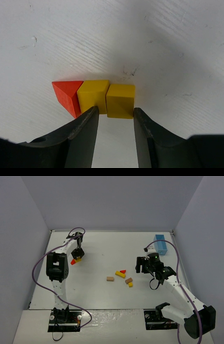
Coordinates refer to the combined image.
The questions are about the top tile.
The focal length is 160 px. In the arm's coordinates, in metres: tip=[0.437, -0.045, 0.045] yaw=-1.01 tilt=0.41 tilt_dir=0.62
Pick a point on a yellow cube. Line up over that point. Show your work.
Yellow cube: pixel (120, 100)
Spot straight below the gripper: (115, 110)
Gap right in the picture ≈ 0.005 m
Gap up in the picture ≈ 0.013 m
Picture right, in the arm's axes = (cos(yaw), sin(yaw)) = (cos(-1.01), sin(-1.01)) = (0.532, -0.847)
Picture up, in the arm's axes = (-sin(yaw), cos(yaw)) = (0.847, 0.532)
Move = gap right × picture right + gap up × picture up = 0.005 × (0.532, -0.847) + 0.013 × (0.847, 0.532) = (0.014, 0.003) m
Target = tip + move = (0.437, -0.045) + (0.014, 0.003) = (0.451, -0.042) m
Distance to move = √(0.014² + 0.003²) = 0.014 m
Lined up to begin with (within 0.02 m)? 0.014 < 0.02, so yes
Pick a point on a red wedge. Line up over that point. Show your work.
Red wedge: pixel (68, 95)
Spot straight below the gripper: (115, 110)
Gap right in the picture ≈ -0.042 m
Gap up in the picture ≈ 0.017 m
Picture right, in the arm's axes = (cos(yaw), sin(yaw)) = (cos(-1.01), sin(-1.01)) = (0.532, -0.847)
Picture up, in the arm's axes = (-sin(yaw), cos(yaw)) = (0.847, 0.532)
Move = gap right × picture right + gap up × picture up = -0.042 × (0.532, -0.847) + 0.017 × (0.847, 0.532) = (-0.008, 0.045) m
Target = tip + move = (0.437, -0.045) + (-0.008, 0.045) = (0.429, 0.000) m
Distance to move = √((-0.008)² + 0.045²) = 0.046 m
Lined up to begin with (within 0.02 m)? 0.046 ≥ 0.02, so no
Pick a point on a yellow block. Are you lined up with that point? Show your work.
Yellow block: pixel (93, 95)
Spot straight below the gripper: (115, 110)
Gap right in the picture ≈ -0.019 m
Gap up in the picture ≈ 0.017 m
Picture right, in the arm's axes = (cos(yaw), sin(yaw)) = (cos(-1.01), sin(-1.01)) = (0.532, -0.847)
Picture up, in the arm's axes = (-sin(yaw), cos(yaw)) = (0.847, 0.532)
Move = gap right × picture right + gap up × picture up = -0.019 × (0.532, -0.847) + 0.017 × (0.847, 0.532) = (0.004, 0.025) m
Target = tip + move = (0.437, -0.045) + (0.004, 0.025) = (0.441, -0.020) m
Distance to move = √(0.004² + 0.025²) = 0.025 m
Lined up (within 0.02 m)? 0.025 ≥ 0.02, so no
